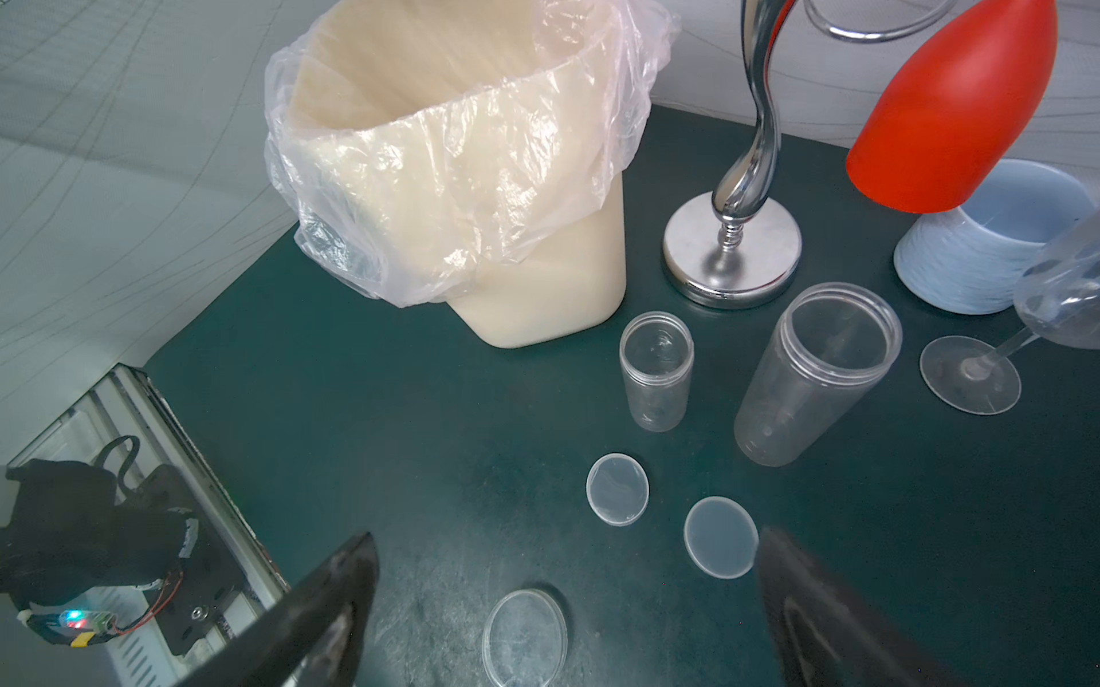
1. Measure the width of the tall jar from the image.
62 millimetres
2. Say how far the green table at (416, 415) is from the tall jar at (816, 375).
375 millimetres
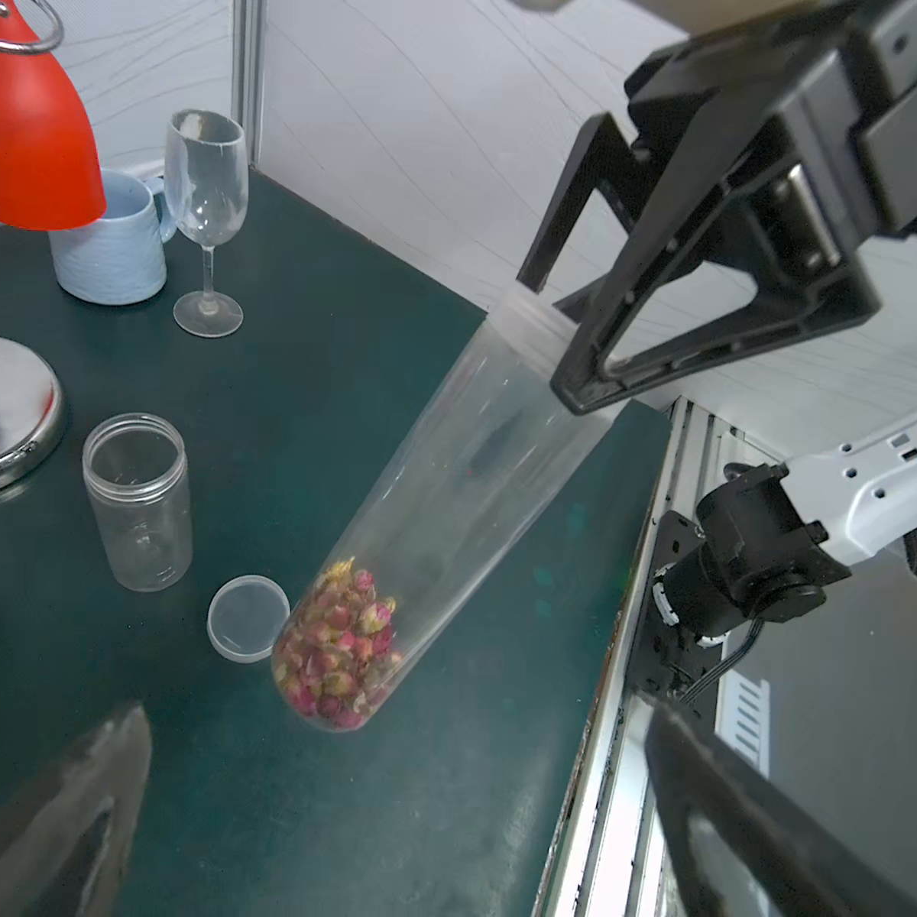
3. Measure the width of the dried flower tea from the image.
48 millimetres
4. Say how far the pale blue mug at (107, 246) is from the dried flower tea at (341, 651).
435 millimetres
